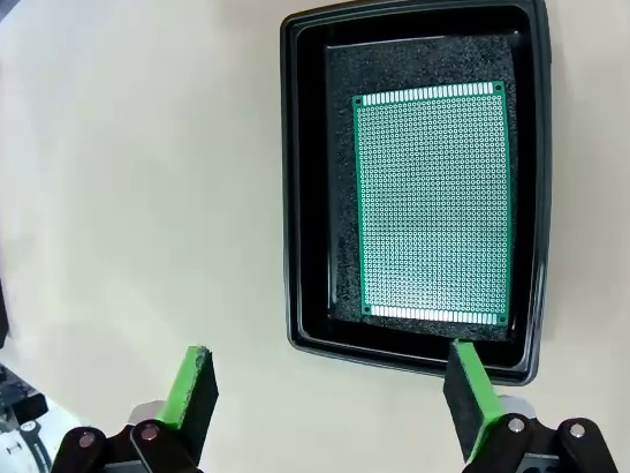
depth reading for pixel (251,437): 30.6 centimeters
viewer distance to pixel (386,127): 21.3 centimeters
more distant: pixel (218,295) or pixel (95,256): pixel (95,256)
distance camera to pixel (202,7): 27.1 centimeters
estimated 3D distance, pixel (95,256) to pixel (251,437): 23.1 centimeters
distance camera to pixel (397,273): 22.1 centimeters
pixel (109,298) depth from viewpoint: 37.0 centimeters
